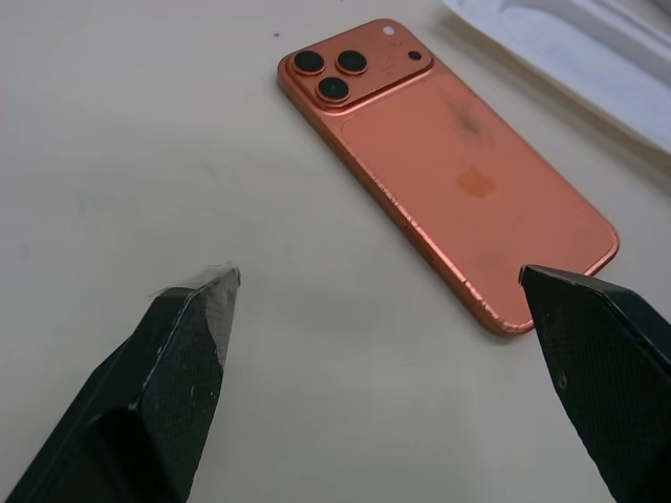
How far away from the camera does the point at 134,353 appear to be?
0.203 ft

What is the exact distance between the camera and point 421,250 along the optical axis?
16.2cm

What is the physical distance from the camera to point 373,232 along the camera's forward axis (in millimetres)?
165

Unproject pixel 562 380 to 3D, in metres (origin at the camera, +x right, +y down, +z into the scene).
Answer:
(0.046, 0.026, 0.083)

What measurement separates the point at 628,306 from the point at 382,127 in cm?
13.4

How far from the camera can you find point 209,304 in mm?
81

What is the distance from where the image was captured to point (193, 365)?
0.071 metres

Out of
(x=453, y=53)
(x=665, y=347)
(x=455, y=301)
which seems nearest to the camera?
(x=665, y=347)

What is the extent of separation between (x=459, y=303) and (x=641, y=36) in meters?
0.208

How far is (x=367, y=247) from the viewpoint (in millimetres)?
161

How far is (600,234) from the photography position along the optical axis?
0.557ft

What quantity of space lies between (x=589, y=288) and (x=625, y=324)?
1.0cm

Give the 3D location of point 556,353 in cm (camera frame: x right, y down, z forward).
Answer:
(4.6, 2.1, 8.5)

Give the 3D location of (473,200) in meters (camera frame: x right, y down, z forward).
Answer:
(0.057, -0.022, 0.171)

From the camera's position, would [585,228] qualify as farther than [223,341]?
Yes

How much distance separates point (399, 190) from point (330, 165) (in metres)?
0.032

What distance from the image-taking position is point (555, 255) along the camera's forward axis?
163 millimetres

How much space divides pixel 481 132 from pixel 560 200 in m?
0.046

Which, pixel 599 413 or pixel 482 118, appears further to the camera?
pixel 482 118

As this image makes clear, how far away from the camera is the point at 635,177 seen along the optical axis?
7.47 inches

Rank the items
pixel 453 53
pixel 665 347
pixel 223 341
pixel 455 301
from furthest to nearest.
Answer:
pixel 453 53 → pixel 455 301 → pixel 223 341 → pixel 665 347

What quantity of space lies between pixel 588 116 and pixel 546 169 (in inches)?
2.04

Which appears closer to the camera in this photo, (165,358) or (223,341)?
(165,358)
